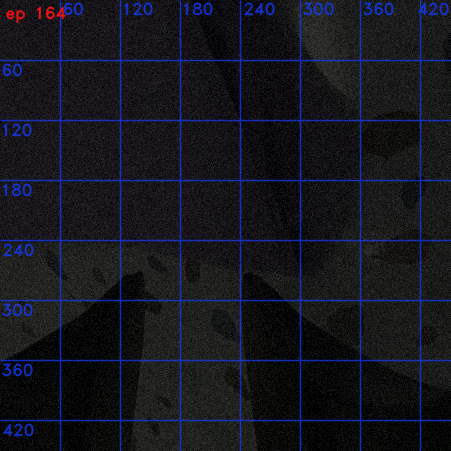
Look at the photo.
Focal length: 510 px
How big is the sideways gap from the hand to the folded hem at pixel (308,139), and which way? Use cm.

right: 3.8

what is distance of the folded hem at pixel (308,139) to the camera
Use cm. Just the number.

16.7

